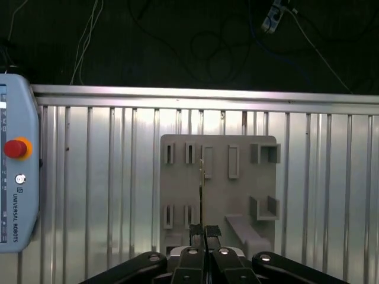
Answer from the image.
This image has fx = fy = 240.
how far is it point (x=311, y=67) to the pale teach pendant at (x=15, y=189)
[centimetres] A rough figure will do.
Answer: Around 141 centimetres
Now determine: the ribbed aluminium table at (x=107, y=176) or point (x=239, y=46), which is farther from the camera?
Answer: Point (x=239, y=46)
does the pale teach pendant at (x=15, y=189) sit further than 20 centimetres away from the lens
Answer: Yep
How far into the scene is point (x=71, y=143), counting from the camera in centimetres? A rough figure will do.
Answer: Around 42 centimetres
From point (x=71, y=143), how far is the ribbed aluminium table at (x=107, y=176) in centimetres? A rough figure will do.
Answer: Around 9 centimetres
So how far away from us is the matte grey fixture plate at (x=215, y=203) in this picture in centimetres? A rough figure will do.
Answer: Around 42 centimetres
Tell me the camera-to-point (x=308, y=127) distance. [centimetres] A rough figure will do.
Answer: Around 43 centimetres
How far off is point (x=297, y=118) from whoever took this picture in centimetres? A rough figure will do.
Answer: Around 43 centimetres
